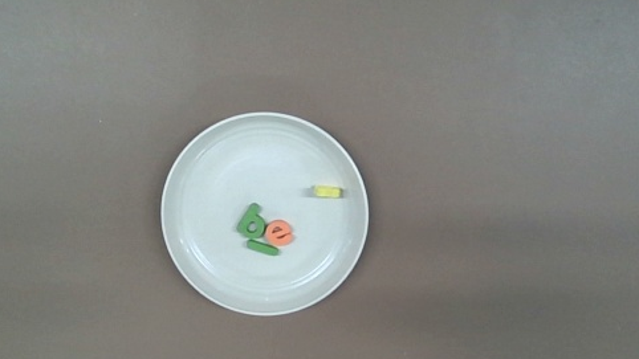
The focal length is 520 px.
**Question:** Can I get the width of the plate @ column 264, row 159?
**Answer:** 0.197 metres

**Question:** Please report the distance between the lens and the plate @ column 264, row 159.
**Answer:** 0.495 metres

